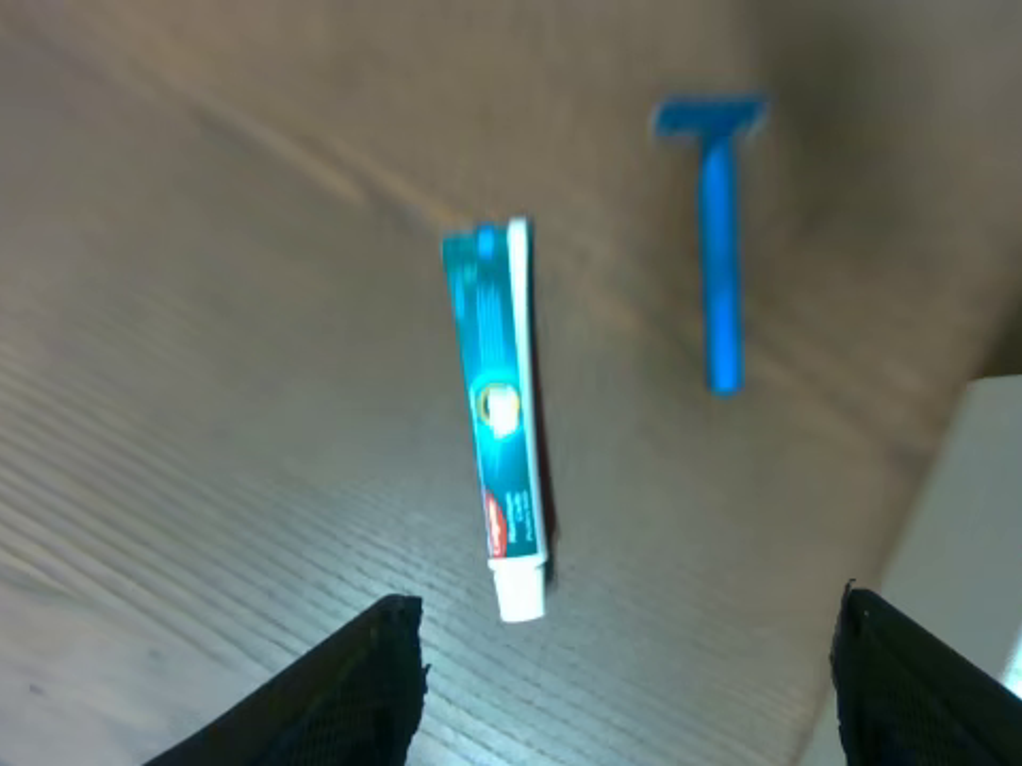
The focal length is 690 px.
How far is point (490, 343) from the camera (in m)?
0.25
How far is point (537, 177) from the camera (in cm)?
26.7
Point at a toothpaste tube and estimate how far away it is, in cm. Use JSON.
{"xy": [488, 258], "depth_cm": 25.5}
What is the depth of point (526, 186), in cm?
26.7
